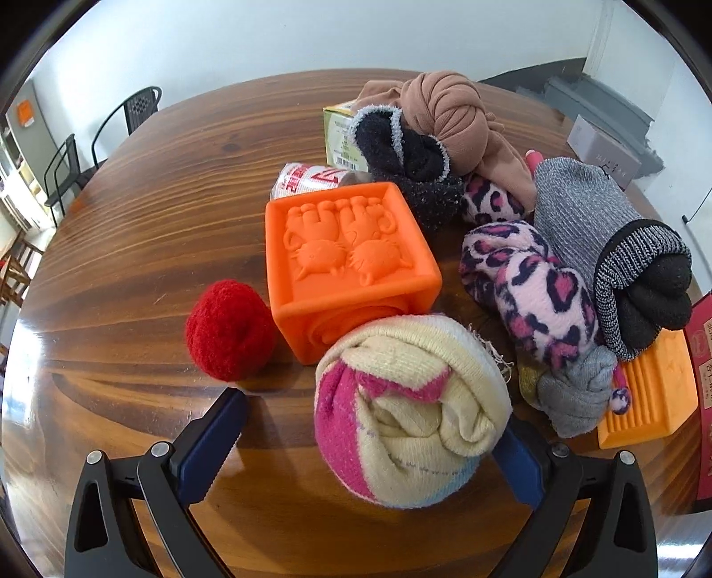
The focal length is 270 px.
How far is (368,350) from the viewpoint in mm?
74

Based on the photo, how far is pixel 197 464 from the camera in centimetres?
6.5

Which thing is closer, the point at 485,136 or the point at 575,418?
the point at 575,418

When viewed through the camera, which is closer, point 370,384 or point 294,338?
point 370,384

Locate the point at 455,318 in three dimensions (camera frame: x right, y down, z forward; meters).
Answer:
(0.048, 0.003, 0.133)

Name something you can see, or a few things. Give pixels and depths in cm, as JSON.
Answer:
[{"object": "rubbery orange cube", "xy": [347, 254], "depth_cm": 8.9}, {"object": "cream-pink sock roll", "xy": [410, 409], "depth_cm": 6.8}]

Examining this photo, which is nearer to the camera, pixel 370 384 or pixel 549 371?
pixel 370 384

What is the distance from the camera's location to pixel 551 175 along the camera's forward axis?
9.4 cm

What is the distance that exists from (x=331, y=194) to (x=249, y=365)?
0.244ft

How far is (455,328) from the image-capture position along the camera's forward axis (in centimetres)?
7.4

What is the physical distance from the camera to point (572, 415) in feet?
0.281

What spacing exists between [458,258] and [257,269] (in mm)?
116

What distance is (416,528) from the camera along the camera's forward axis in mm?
87

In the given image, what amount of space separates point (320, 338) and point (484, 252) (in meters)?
0.081

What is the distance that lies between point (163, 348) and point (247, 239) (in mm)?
83

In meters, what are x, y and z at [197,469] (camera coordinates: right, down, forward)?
(-0.051, 0.049, 0.064)

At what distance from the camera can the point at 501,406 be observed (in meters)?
0.068

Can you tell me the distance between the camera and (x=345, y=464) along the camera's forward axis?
0.068 meters
